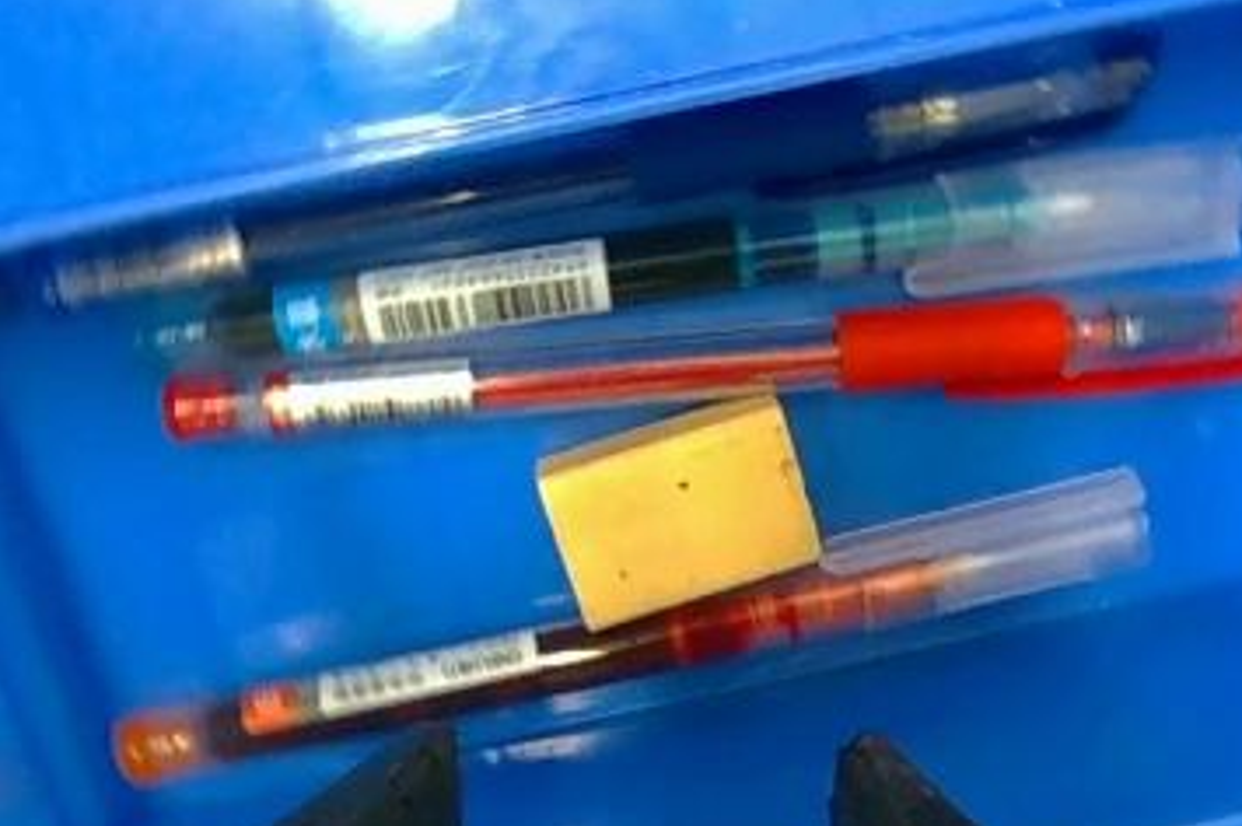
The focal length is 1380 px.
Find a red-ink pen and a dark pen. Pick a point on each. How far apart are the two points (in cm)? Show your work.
Red-ink pen: pixel (596, 649), depth ~ 18.3 cm
Dark pen: pixel (704, 264), depth ~ 16.6 cm
Difference in the image plane ~ 4.9 cm
Depth difference = 18.3 - 16.6 = 1.7 cm
Total distance = sqrt(difference in the image plane**2 + depth difference**2) = sqrt(4.9**2 + 1.7**2) = 5.2 cm
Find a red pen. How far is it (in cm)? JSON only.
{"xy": [732, 372], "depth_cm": 17.4}
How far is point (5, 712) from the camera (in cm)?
16.8
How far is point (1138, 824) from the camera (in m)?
0.154
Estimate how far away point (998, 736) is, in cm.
17.3
